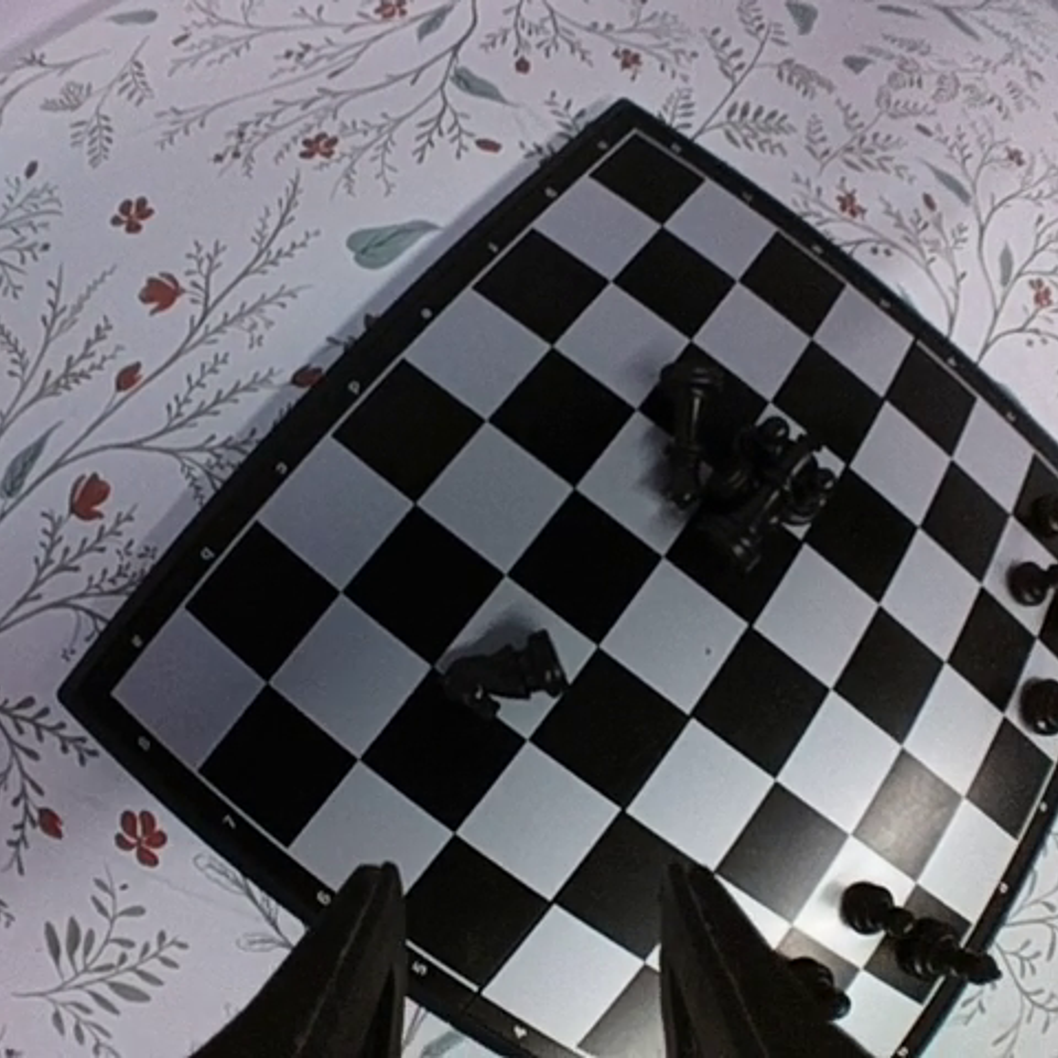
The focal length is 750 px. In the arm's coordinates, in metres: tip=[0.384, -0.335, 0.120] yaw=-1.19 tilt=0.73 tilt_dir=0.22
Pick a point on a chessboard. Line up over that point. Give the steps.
Chessboard: at (799, 726)
Spot straight below the gripper: (485, 816)
Offset right in the picture ~ 0.089 m
Offset up in the picture ~ 0.021 m
Picture right, in the arm's axes = (cos(yaw), sin(yaw)) = (cos(-1.19), sin(-1.19)) = (0.372, -0.928)
Picture up, in the arm's axes = (-sin(yaw), cos(yaw)) = (0.928, 0.372)
Move = offset right * picture right + offset up * picture up = 0.089 * (0.372, -0.928) + 0.021 * (0.928, 0.372) = (0.053, -0.075) m
Goal = tip + move = (0.384, -0.335) + (0.053, -0.075) = (0.437, -0.410) m
Distance to move = sqrt(0.053**2 + (-0.075)**2) = 0.092 m
Lined up to begin with (within 0.02 m)? 0.092 >= 0.02, so no
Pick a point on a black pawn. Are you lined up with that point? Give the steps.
Black pawn: at (1030, 583)
Spot straight below the gripper: (485, 816)
Offset right in the picture ~ 0.182 m
Offset up in the picture ~ 0.062 m
Picture right, in the arm's axes = (cos(yaw), sin(yaw)) = (cos(-1.19), sin(-1.19)) = (0.372, -0.928)
Picture up, in the arm's axes = (-sin(yaw), cos(yaw)) = (0.928, 0.372)
Move = offset right * picture right + offset up * picture up = 0.182 * (0.372, -0.928) + 0.062 * (0.928, 0.372) = (0.125, -0.146) m
Goal = tip + move = (0.384, -0.335) + (0.125, -0.146) = (0.509, -0.481) m
Distance to move = sqrt(0.125**2 + (-0.146)**2) = 0.192 m
Lined up (within 0.02 m)? 0.192 >= 0.02, so no
